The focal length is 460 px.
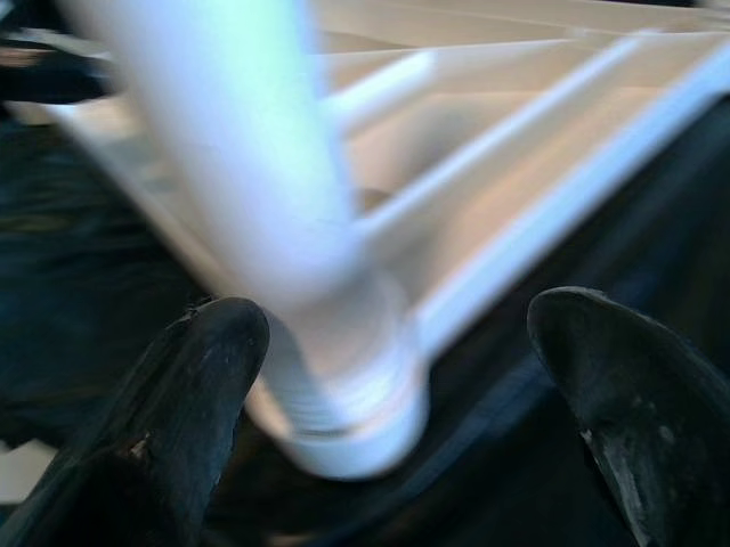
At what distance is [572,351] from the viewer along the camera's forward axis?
8.9 centimetres

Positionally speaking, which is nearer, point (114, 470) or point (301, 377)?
point (114, 470)

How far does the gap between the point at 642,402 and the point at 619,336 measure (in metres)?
0.011

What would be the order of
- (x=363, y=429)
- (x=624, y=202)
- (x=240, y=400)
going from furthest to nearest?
(x=624, y=202), (x=363, y=429), (x=240, y=400)

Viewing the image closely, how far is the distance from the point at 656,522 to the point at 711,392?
21 millimetres

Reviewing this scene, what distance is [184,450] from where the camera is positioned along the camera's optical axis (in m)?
0.067

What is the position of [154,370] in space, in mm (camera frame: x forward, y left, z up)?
(68, 31, -15)

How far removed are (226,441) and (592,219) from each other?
0.659ft

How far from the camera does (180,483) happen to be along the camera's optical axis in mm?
66

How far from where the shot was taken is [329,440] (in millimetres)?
124

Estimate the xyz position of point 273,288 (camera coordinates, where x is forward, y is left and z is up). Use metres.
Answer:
(0.099, 0.020, -0.004)

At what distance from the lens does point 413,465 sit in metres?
0.142

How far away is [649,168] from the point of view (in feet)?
0.803

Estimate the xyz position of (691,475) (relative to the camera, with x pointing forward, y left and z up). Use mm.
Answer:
(61, -43, -28)

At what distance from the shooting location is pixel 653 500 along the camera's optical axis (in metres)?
0.067

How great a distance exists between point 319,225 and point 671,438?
73 mm

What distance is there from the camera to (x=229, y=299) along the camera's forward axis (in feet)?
0.305

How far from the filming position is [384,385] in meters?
0.124

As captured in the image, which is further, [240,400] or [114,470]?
[240,400]

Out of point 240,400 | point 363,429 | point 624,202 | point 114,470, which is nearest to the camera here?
point 114,470

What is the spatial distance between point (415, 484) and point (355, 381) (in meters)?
0.046

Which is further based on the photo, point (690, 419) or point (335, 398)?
point (335, 398)
